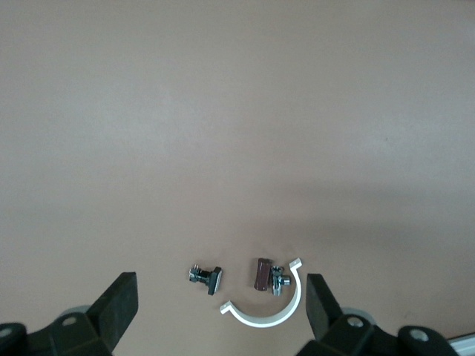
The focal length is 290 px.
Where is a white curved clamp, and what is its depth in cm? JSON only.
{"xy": [272, 320], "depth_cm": 60.6}
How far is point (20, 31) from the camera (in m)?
0.567
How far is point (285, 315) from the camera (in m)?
0.599
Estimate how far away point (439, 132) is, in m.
0.583
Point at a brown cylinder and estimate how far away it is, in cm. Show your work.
Position in the image: (264, 263)
Opposite edges: (260, 290), (265, 258)
Size in pixels = √((265 - 260)² + (290 - 258)²) = 32 px
Actual size ≈ 6.5 cm
Distance = focal length · actual size / size in pixels = 290 · 6.5 / 32 = 58.9 cm
